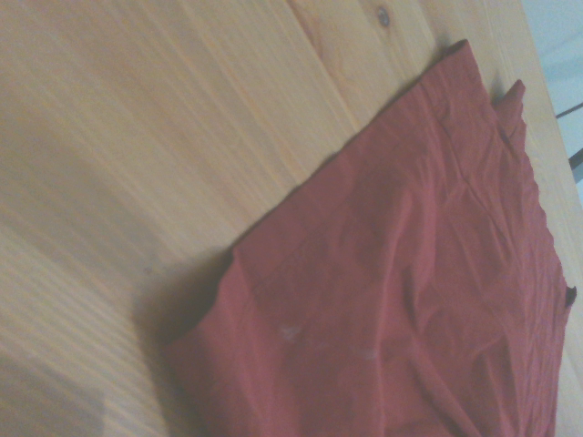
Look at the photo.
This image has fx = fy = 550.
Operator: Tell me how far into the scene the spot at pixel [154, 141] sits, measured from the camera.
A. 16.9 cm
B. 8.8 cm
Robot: A.
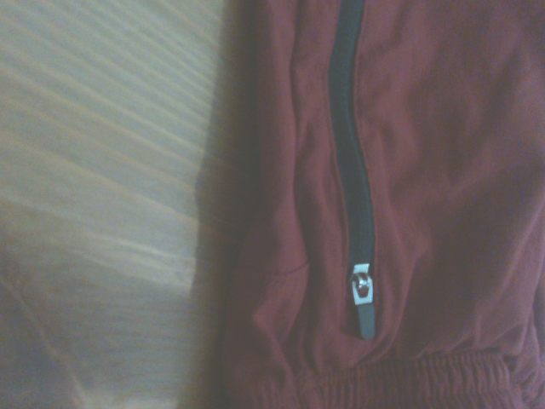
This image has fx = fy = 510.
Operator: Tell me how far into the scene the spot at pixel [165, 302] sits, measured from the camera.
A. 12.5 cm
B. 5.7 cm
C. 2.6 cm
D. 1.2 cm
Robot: A.
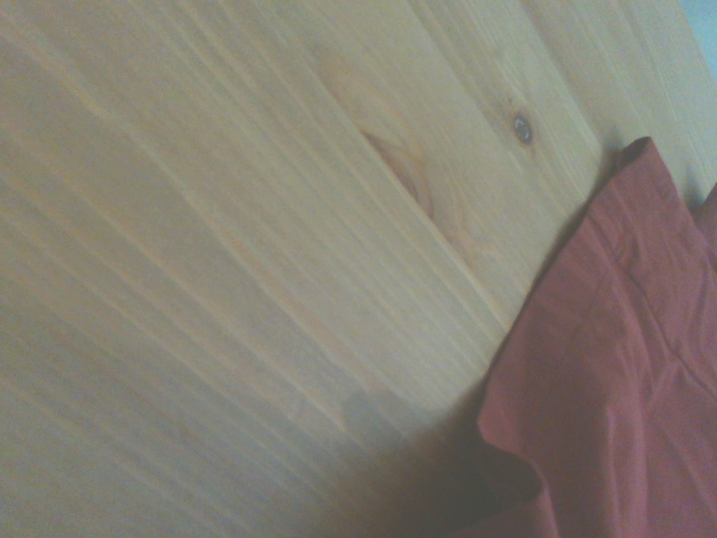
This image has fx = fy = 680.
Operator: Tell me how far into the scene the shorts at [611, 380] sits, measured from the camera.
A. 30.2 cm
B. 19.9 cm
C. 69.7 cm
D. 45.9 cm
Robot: B.
